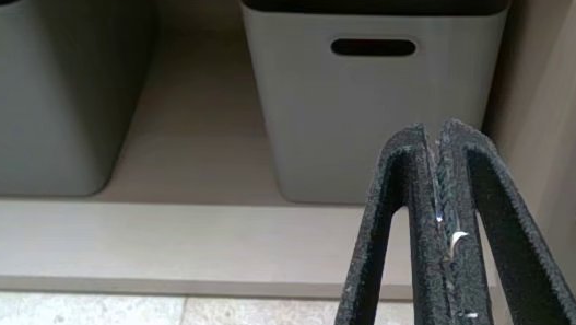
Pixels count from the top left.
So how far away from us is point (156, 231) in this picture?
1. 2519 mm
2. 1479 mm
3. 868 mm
3.
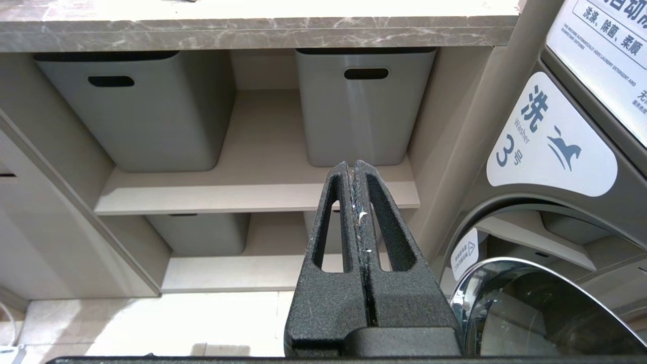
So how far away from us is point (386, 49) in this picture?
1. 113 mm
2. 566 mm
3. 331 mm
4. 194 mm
2.
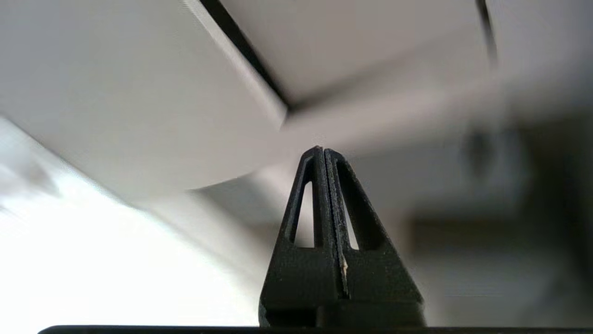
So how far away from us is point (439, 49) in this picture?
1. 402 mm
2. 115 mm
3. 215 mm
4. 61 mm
3.
